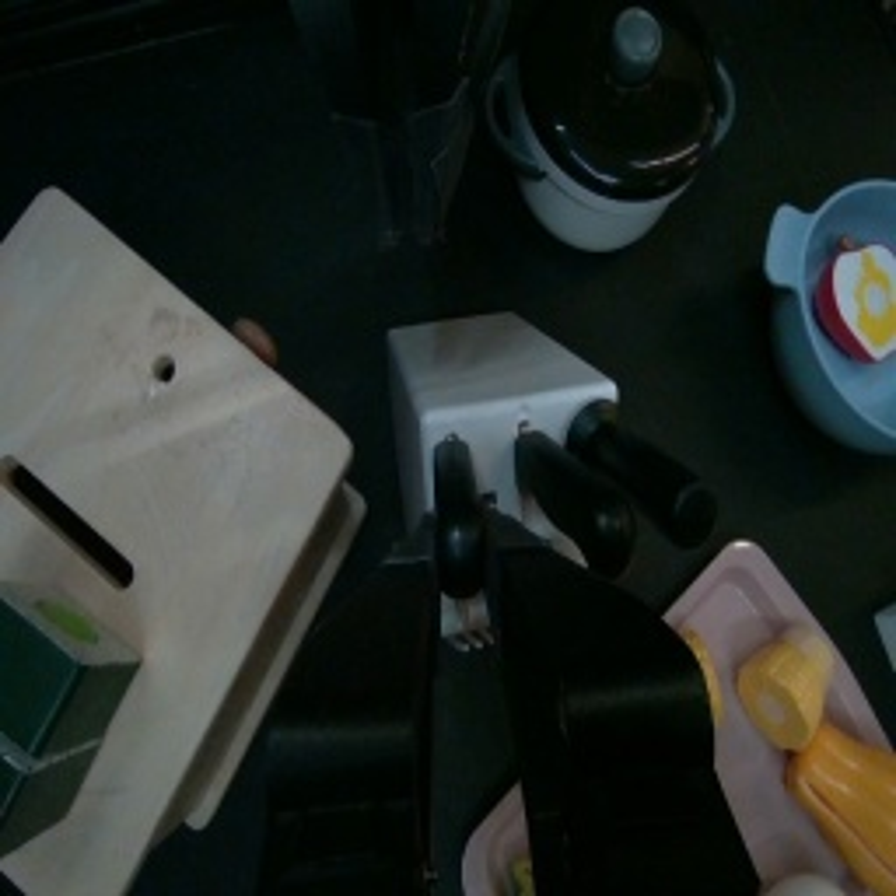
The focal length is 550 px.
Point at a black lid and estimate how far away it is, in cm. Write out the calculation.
Position in the image: (614, 145)
Edge pixels: (526, 99), (719, 99)
Size in the image = 719 - 526 = 193 px
True size ≈ 10.9 cm
Depth = focal length * true size / size in the image = 550 * 10.9 / 193 = 31.1 cm
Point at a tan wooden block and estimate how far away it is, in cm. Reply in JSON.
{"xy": [159, 495], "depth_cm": 19.3}
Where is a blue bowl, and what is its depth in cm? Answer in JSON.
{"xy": [813, 358], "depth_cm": 29.2}
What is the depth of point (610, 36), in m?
0.286
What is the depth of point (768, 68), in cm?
38.8
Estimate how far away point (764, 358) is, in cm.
34.6
